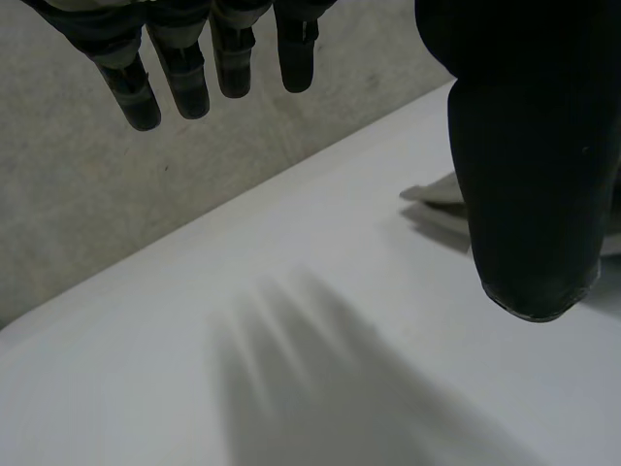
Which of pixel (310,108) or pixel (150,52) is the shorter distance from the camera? pixel (150,52)
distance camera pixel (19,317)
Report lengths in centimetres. 61.1 centimeters
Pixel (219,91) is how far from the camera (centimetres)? 64.5 centimeters
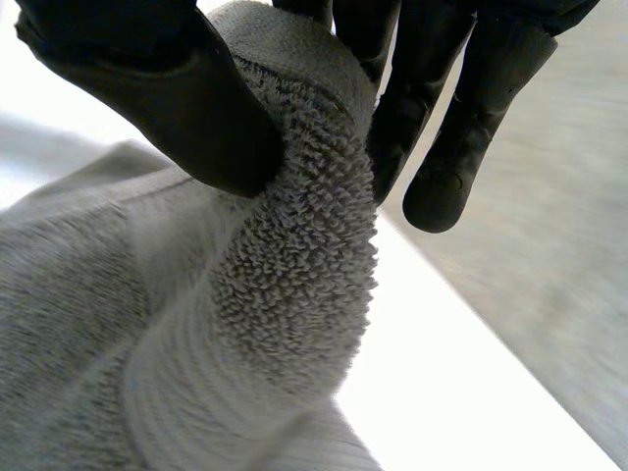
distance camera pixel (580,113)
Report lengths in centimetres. 58.4 centimeters
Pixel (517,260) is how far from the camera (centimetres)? 62.4 centimeters
